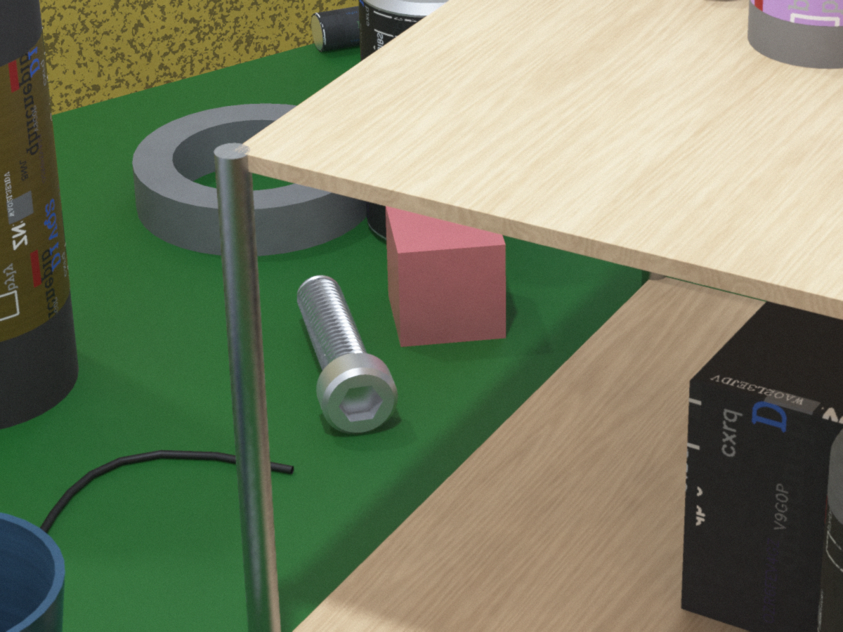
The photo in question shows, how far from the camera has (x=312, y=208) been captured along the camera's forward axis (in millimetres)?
1111

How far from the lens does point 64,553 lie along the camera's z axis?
35.97 inches

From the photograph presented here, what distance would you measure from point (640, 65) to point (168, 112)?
0.495 m

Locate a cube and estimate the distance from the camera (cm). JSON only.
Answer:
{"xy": [444, 280], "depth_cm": 102.7}

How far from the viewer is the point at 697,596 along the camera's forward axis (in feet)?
2.814

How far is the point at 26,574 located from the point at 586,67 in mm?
244

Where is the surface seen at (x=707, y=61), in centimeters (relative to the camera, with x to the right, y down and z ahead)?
(9.4, -8.3, 80.0)

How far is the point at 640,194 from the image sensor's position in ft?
2.356

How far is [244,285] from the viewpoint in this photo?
0.767m

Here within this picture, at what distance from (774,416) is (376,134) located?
0.165m

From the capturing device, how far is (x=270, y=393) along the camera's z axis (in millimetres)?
1009

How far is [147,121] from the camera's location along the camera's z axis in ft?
4.074

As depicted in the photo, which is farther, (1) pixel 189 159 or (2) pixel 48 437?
(1) pixel 189 159

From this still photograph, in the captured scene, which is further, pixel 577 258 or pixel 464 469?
pixel 577 258

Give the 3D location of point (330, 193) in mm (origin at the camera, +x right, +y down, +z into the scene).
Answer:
(-41, -56, 1114)

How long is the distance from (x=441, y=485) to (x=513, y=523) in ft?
0.123

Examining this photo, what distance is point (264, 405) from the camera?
2.601ft

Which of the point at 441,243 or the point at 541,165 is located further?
the point at 441,243
